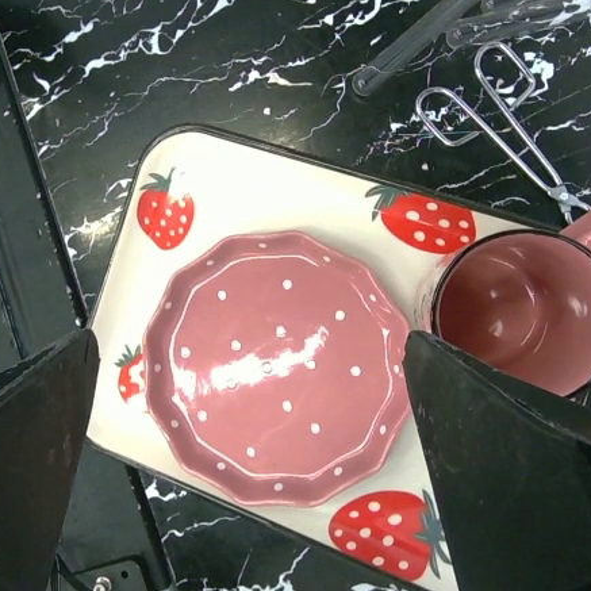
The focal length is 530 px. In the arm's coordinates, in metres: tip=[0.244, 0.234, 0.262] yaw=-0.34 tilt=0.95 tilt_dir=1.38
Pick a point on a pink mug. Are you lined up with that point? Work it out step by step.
Pink mug: pixel (525, 300)
Spot straight below the gripper: (319, 320)
Gap right in the picture: about 0.140 m
Gap up in the picture: about 0.013 m
Picture right, in the arm's axes = (cos(yaw), sin(yaw)) = (cos(-0.34), sin(-0.34)) = (0.943, -0.333)
Picture up, in the arm's axes = (-sin(yaw), cos(yaw)) = (0.333, 0.943)
Move = gap right * picture right + gap up * picture up = 0.140 * (0.943, -0.333) + 0.013 * (0.333, 0.943) = (0.136, -0.034) m
Target = tip + move = (0.244, 0.234) + (0.136, -0.034) = (0.380, 0.200) m
Distance to move = sqrt(0.136^2 + (-0.034)^2) = 0.140 m
Lined up (within 0.02 m)? 0.140 >= 0.02, so no
